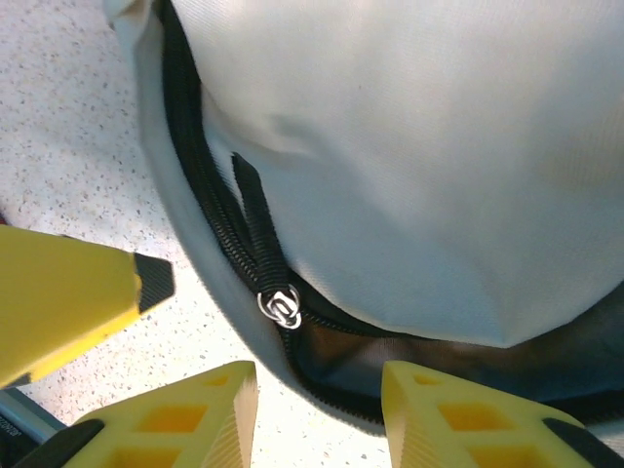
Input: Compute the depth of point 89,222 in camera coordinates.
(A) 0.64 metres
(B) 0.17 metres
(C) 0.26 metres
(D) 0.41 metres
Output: C
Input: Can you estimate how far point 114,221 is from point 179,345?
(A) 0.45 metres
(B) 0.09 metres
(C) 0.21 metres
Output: B
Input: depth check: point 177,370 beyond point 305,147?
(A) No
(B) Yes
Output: B
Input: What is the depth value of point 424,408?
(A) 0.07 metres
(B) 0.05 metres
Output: A
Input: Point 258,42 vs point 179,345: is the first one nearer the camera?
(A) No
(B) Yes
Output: B
